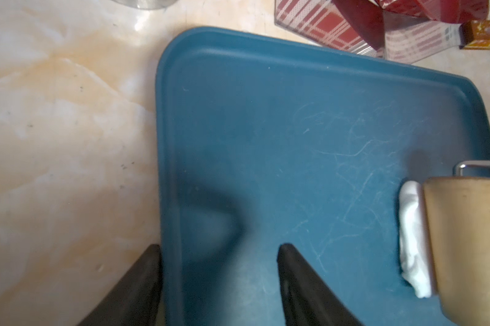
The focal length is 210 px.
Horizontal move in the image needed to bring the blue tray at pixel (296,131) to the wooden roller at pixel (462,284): right.
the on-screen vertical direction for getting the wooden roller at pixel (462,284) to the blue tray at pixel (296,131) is up
